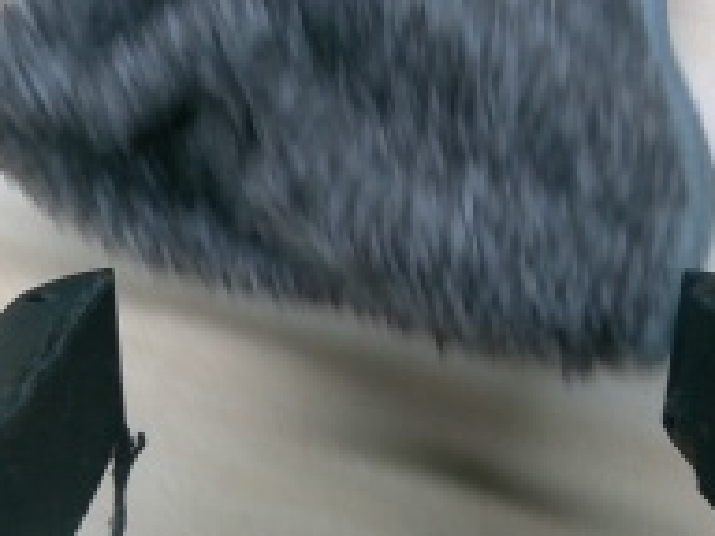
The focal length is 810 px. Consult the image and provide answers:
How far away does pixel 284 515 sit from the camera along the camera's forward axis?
0.134 metres

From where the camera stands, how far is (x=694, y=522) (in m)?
0.135

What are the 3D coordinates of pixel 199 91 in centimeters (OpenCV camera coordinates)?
(-2.4, -2.7, 12.3)

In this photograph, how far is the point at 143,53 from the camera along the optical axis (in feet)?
0.399

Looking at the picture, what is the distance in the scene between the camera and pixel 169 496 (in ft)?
0.443

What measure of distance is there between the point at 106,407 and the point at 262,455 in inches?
1.94

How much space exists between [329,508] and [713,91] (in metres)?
0.104

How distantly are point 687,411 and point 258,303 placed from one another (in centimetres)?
7.5

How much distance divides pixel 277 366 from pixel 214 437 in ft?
0.053

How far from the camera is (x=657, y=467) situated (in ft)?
0.449

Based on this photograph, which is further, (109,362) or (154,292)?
(154,292)

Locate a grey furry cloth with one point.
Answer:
[377,57]

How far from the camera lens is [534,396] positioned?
0.459ft

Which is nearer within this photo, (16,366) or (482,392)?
(16,366)

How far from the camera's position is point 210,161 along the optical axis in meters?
0.125

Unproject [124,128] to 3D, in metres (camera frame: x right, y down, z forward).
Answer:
(-0.035, -0.021, 0.121)

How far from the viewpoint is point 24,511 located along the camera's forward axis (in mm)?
69
